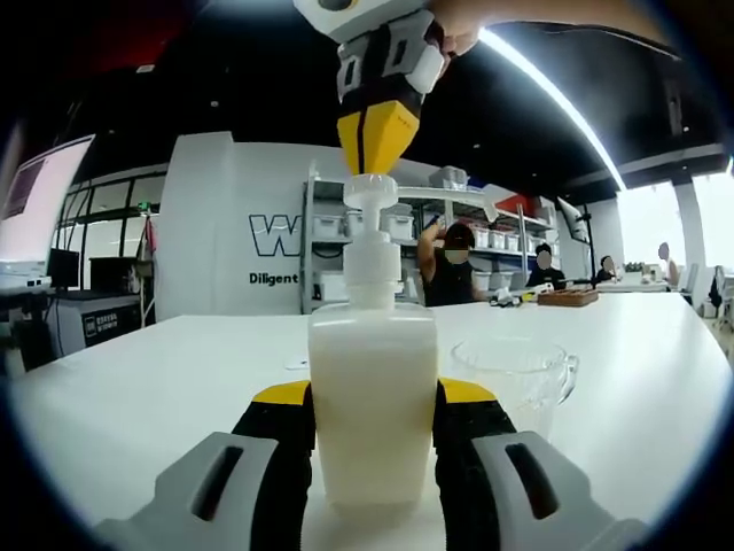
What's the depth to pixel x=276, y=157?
About 96.5 in from the camera.
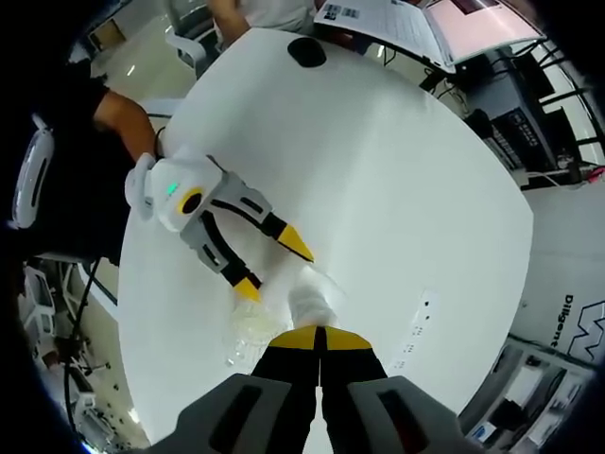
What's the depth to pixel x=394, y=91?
About 12.8 in from the camera.
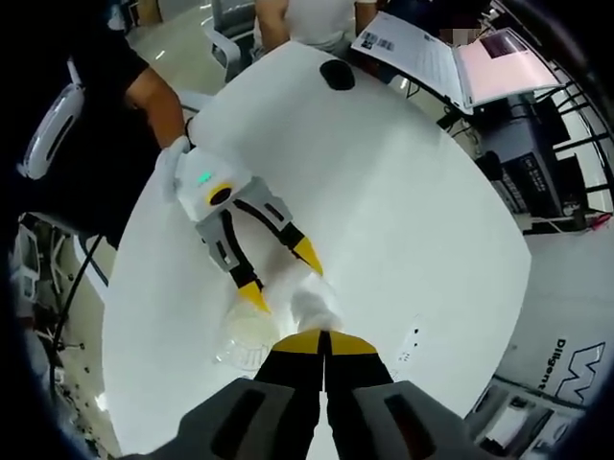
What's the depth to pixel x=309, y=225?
About 12.3 in from the camera.
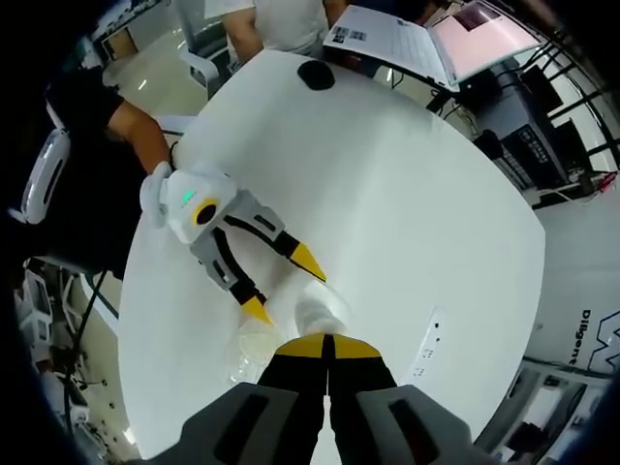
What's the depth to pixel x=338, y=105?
About 13.6 in from the camera.
